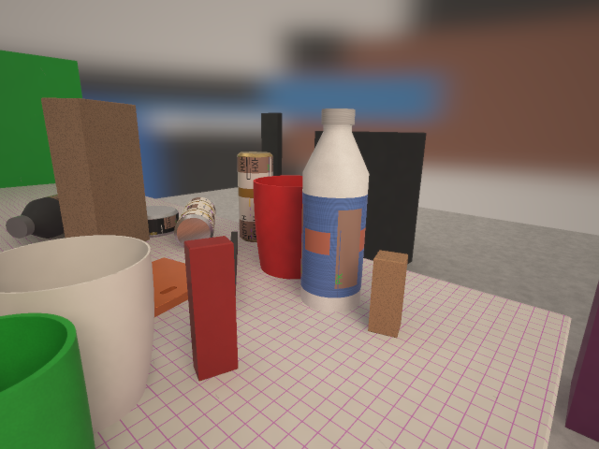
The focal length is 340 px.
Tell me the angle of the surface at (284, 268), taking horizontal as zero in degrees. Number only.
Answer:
83
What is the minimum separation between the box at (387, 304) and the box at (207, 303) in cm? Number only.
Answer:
11.5
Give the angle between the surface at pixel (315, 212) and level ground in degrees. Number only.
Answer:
90
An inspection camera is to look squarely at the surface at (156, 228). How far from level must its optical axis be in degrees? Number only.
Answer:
0
